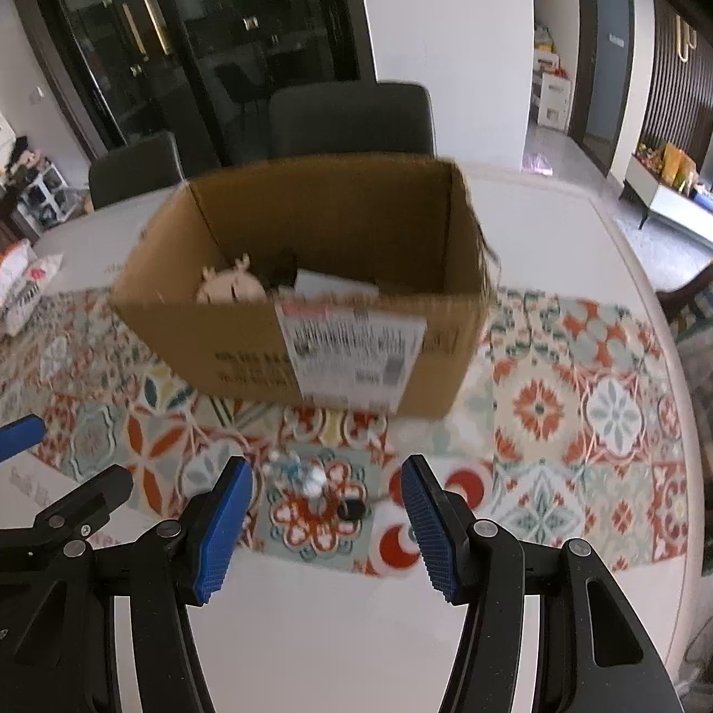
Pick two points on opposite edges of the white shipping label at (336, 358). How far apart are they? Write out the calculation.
True span: about 7.7 cm
Endpoints: (287, 353), (413, 366)
Apparent span = sqrt((413 - 287)^2 + (366 - 353)^2) = 127 px
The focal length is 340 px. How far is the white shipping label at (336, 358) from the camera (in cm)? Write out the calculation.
Distance = focal length * true span / apparent span = 340 * 7.7 / 127 = 20.6 cm
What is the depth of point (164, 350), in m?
0.238
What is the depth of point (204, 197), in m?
0.266
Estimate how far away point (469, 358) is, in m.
0.181
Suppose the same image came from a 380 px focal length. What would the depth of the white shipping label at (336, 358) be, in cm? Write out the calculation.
Distance = focal length * true span / apparent span = 380 * 7.7 / 127 = 23.0 cm
